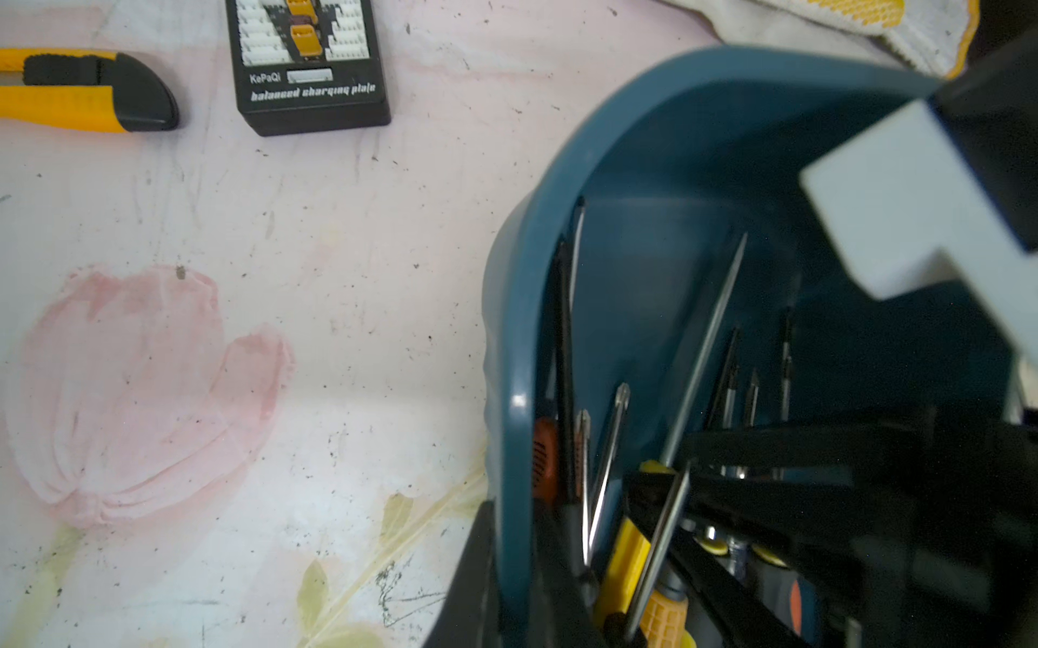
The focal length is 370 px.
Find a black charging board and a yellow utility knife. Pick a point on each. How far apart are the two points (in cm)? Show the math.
Black charging board: at (297, 93), depth ≈ 17.7 cm
Yellow utility knife: at (84, 88), depth ≈ 16.5 cm
Difference across the image ≈ 9.0 cm
Depth difference = 17.7 - 16.5 = 1.2 cm
Distance = √(difference across the image² + depth difference²) = √(9.0² + 1.2²) = 9.1 cm
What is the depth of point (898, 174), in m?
0.072
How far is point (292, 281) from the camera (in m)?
0.182
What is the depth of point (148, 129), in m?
0.174
